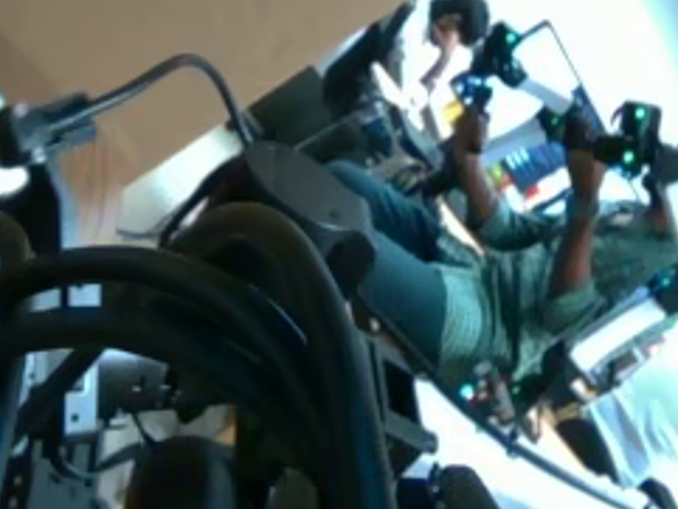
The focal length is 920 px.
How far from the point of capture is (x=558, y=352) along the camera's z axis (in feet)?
6.417

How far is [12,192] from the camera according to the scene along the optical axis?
35.1cm

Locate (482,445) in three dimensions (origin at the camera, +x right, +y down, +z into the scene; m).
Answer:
(0.069, 0.091, 0.445)

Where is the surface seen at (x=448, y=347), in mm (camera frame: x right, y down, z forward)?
(246, 203, 2049)

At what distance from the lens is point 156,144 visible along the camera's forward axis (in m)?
0.978

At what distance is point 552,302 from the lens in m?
2.061

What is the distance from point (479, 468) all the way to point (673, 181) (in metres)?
1.739

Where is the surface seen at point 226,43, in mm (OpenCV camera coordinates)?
(-113, -214, 916)

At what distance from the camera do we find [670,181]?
2.012 metres

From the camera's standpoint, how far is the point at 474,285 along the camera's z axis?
210.8 centimetres

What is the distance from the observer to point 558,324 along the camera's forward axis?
2.019 metres

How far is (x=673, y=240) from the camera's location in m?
2.000

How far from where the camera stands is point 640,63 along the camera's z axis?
3.755 meters
